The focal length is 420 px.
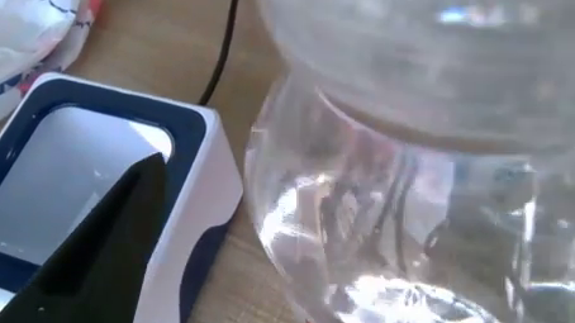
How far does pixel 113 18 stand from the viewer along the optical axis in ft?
1.006

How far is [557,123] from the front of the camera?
0.234 m

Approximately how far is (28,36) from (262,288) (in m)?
0.210

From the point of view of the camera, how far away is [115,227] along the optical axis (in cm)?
8.9

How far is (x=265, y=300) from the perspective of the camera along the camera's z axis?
7.33 inches

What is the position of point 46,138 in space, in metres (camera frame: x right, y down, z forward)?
(-0.095, -0.009, 0.166)

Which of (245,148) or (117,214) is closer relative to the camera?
(117,214)

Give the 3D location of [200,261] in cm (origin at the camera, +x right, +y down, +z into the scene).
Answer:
(-3.8, 4.4, 18.2)

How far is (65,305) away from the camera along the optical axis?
7.2 cm

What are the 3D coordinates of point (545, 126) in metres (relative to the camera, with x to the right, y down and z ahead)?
(0.147, -0.020, 0.234)

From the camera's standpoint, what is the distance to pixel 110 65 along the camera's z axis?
277 millimetres

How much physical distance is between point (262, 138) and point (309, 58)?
0.069 meters

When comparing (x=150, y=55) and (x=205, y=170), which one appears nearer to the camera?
(x=205, y=170)

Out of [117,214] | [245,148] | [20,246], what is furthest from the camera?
[245,148]

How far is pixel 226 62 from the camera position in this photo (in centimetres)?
27.2

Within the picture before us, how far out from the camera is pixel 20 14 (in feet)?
0.864

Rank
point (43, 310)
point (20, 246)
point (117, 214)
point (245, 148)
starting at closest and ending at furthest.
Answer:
point (43, 310) → point (117, 214) → point (20, 246) → point (245, 148)

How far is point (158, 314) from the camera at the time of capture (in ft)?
0.507

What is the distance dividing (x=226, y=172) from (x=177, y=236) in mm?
41

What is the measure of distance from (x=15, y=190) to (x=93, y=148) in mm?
31

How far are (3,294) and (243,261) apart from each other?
0.097 metres

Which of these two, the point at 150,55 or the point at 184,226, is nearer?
the point at 184,226

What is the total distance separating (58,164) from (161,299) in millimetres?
65
